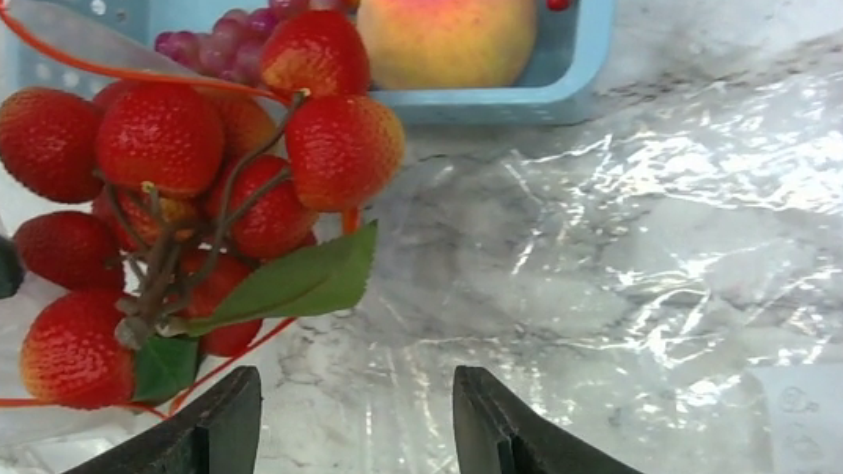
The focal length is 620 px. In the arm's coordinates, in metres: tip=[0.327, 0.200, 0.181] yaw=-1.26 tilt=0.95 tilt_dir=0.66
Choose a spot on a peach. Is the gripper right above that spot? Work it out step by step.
Peach: pixel (447, 13)
Where the gripper would land: (514, 333)
Offset right in the image ≈ -0.007 m
Offset up in the image ≈ 0.125 m
Image right, in the arm's axes = (cos(yaw), sin(yaw)) = (cos(-1.26), sin(-1.26)) = (0.306, -0.952)
Image up, in the arm's axes = (-sin(yaw), cos(yaw)) = (0.952, 0.306)
Move = offset right * image right + offset up * image up = -0.007 * (0.306, -0.952) + 0.125 * (0.952, 0.306) = (0.117, 0.045) m
Target = tip + move = (0.327, 0.200) + (0.117, 0.045) = (0.444, 0.245) m
Length of the move = sqrt(0.117^2 + 0.045^2) = 0.125 m
Lined up (within 0.02 m)? 0.125 >= 0.02, so no
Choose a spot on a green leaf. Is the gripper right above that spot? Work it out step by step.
Green leaf: pixel (316, 281)
Where the gripper would land: (514, 333)
Offset right in the image ≈ -0.034 m
Offset up in the image ≈ 0.025 m
Image right, in the arm's axes = (cos(yaw), sin(yaw)) = (cos(-1.26), sin(-1.26)) = (0.306, -0.952)
Image up, in the arm's axes = (-sin(yaw), cos(yaw)) = (0.952, 0.306)
Move = offset right * image right + offset up * image up = -0.034 * (0.306, -0.952) + 0.025 * (0.952, 0.306) = (0.013, 0.040) m
Target = tip + move = (0.327, 0.200) + (0.013, 0.040) = (0.340, 0.240) m
Length of the move = sqrt(0.013^2 + 0.040^2) = 0.042 m
Lined up (within 0.02 m)? 0.042 >= 0.02, so no
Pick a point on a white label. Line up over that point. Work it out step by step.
White label: pixel (828, 408)
Where the gripper would land: (514, 333)
Offset right in the image ≈ 0.128 m
Offset up in the image ≈ -0.027 m
Image right, in the arm's axes = (cos(yaw), sin(yaw)) = (cos(-1.26), sin(-1.26)) = (0.306, -0.952)
Image up, in the arm's axes = (-sin(yaw), cos(yaw)) = (0.952, 0.306)
Move = offset right * image right + offset up * image up = 0.128 * (0.306, -0.952) + (-0.027) * (0.952, 0.306) = (0.013, -0.130) m
Target = tip + move = (0.327, 0.200) + (0.013, -0.130) = (0.340, 0.070) m
Length of the move = sqrt(0.013^2 + (-0.130)^2) = 0.131 m
Lined up before the move (within 0.02 m)? 0.131 >= 0.02, so no
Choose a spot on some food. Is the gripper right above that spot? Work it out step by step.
Food: pixel (44, 128)
Where the gripper would land: (514, 333)
Offset right in the image ≈ -0.112 m
Offset up in the image ≈ 0.074 m
Image right, in the arm's axes = (cos(yaw), sin(yaw)) = (cos(-1.26), sin(-1.26)) = (0.306, -0.952)
Image up, in the arm's axes = (-sin(yaw), cos(yaw)) = (0.952, 0.306)
Move = offset right * image right + offset up * image up = -0.112 * (0.306, -0.952) + 0.074 * (0.952, 0.306) = (0.036, 0.129) m
Target = tip + move = (0.327, 0.200) + (0.036, 0.129) = (0.363, 0.329) m
Length of the move = sqrt(0.036^2 + 0.129^2) = 0.134 m
Lined up (within 0.02 m)? 0.134 >= 0.02, so no
